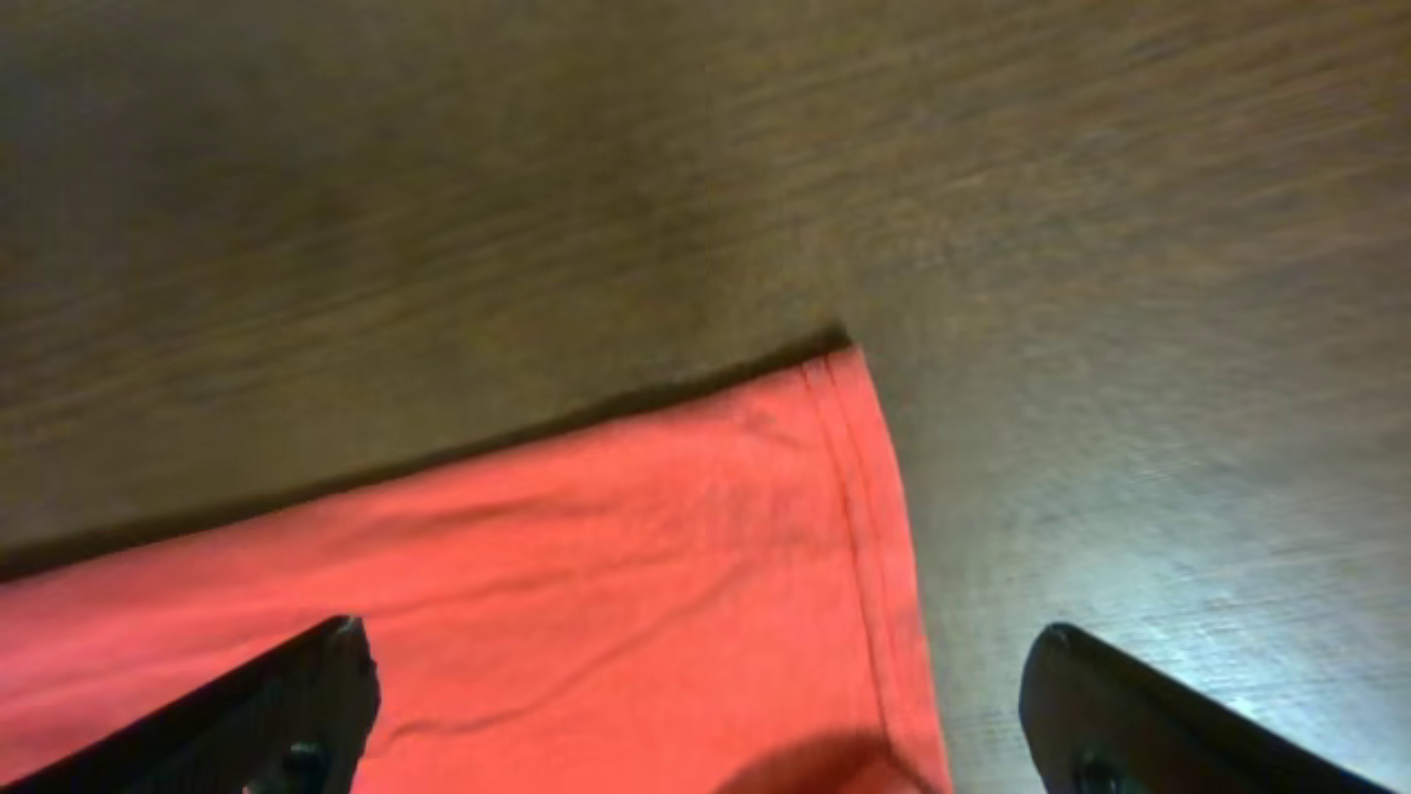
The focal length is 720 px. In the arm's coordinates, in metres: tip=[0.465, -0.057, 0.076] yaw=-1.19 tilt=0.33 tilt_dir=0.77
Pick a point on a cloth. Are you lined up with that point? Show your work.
Cloth: at (629, 585)
Spot straight below the gripper: (745, 493)
Error right in the picture ≈ -0.031 m
Error up in the picture ≈ -0.026 m
Picture right, in the arm's axes = (cos(yaw), sin(yaw)) = (cos(-1.19), sin(-1.19)) = (0.372, -0.928)
Picture up, in the arm's axes = (-sin(yaw), cos(yaw)) = (0.928, 0.372)
Move = error right × picture right + error up × picture up = -0.031 × (0.372, -0.928) + (-0.026) × (0.928, 0.372) = (-0.036, 0.019) m
Target = tip + move = (0.465, -0.057) + (-0.036, 0.019) = (0.429, -0.038) m
Length of the move = √((-0.036)² + 0.019²) = 0.041 m
Lined up (within 0.02 m)? 0.041 ≥ 0.02, so no
